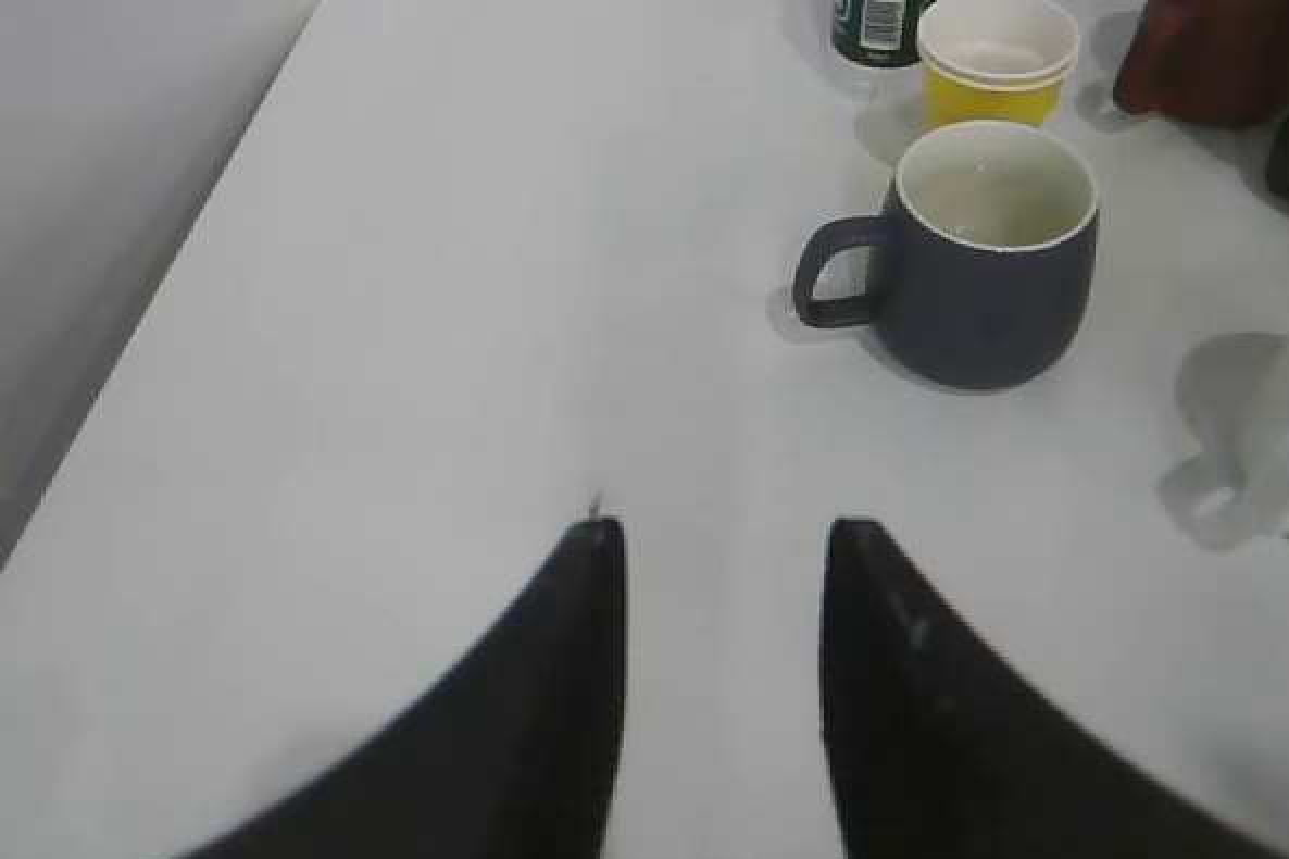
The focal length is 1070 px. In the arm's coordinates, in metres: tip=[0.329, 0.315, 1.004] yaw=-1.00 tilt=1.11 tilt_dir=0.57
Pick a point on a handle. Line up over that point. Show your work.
Handle: at (848, 233)
Spot straight below the gripper: below the picture
Gap right in the picture ≈ 0.056 m
Gap up in the picture ≈ 0.253 m
Picture right, in the arm's axes = (cos(yaw), sin(yaw)) = (cos(-1.00), sin(-1.00)) = (0.540, -0.841)
Picture up, in the arm's axes = (-sin(yaw), cos(yaw)) = (0.841, 0.540)
Move = gap right · picture right + gap up · picture up = 0.056 · (0.540, -0.841) + 0.253 · (0.841, 0.540) = (0.243, 0.090) m
Goal = tip + move = (0.329, 0.315) + (0.243, 0.090) = (0.572, 0.405) m
Length of the move = √(0.243² + 0.090²) = 0.259 m
Lined up to begin with (within 0.02 m)? 0.259 ≥ 0.02, so no
